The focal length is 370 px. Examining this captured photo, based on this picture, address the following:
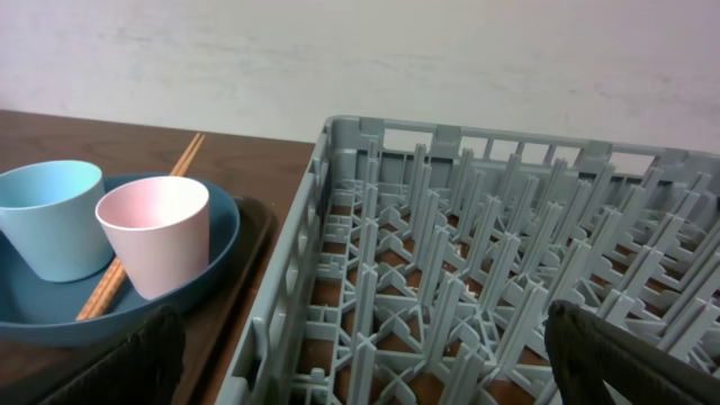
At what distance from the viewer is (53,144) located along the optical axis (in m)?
0.530

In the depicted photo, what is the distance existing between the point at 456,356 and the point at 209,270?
0.198m

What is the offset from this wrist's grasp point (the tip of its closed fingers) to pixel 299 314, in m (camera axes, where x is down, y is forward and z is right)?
(0.047, 0.168, -0.041)

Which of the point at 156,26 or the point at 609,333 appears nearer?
the point at 609,333

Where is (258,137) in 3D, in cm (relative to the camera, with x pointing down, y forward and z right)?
(-10.6, 61.0, -16.5)

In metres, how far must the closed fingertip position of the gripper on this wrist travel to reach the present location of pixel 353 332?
0.177

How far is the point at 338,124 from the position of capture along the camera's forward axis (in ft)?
1.375

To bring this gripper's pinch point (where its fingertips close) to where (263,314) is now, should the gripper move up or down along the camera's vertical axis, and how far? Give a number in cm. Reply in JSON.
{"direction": "down", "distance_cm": 2.1}

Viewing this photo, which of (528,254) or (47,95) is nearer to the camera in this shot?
(528,254)

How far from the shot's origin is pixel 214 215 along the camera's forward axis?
1.176 feet

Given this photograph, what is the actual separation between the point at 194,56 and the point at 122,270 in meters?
0.381

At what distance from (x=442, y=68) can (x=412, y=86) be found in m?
0.049

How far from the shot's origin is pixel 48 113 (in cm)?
62.1

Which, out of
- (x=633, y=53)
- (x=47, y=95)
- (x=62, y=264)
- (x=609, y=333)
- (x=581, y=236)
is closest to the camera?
(x=609, y=333)

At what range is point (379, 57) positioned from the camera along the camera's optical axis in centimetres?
52.8

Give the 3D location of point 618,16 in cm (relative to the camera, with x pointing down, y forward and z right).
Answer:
(-24.3, 47.5, 34.4)

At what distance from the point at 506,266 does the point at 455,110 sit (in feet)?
1.096

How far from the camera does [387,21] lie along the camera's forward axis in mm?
503

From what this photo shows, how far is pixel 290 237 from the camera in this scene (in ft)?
0.761

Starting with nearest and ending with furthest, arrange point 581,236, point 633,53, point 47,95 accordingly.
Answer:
point 581,236, point 633,53, point 47,95

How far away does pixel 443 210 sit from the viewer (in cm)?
45.0

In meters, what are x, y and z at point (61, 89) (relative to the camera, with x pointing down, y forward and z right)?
(-0.184, 0.597, -0.488)

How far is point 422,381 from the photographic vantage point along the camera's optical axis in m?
0.258

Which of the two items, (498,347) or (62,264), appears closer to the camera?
(498,347)

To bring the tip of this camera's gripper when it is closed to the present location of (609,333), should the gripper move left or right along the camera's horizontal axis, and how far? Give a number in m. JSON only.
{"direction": "right", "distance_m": 0.050}

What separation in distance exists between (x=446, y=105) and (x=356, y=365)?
17.66 inches

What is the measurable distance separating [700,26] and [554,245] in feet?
1.215
